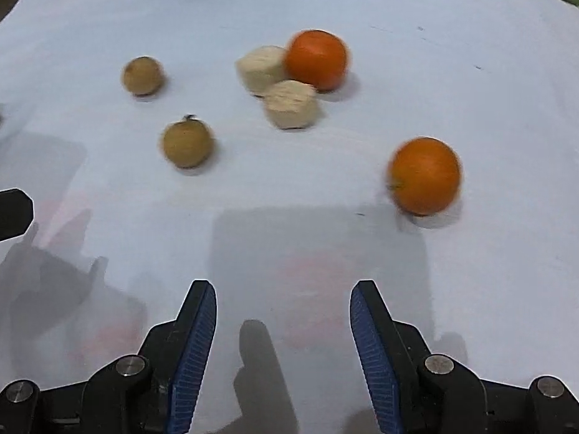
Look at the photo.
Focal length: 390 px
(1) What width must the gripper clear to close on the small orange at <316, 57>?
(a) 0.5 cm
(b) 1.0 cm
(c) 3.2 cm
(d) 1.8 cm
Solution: c
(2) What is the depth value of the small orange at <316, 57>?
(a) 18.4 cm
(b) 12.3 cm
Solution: a
